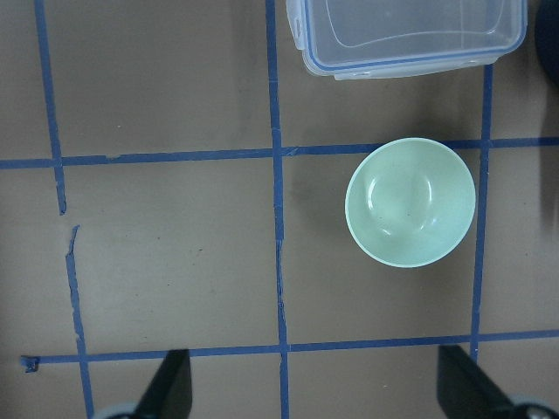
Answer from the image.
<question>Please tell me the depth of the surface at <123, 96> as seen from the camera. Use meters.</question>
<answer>It's roughly 0.442 m from the lens.</answer>
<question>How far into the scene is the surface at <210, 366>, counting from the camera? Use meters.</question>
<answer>Its depth is about 0.502 m.</answer>
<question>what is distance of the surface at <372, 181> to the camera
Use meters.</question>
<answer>0.461 m from the camera.</answer>
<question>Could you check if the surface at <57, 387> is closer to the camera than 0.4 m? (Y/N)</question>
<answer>N</answer>
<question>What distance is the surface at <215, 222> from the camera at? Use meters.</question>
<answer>Depth: 0.470 m.</answer>
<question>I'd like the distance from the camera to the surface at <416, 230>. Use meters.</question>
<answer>The depth is 0.467 m.</answer>
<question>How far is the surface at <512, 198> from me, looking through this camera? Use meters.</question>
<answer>The surface at <512, 198> sits about 0.474 m away.</answer>
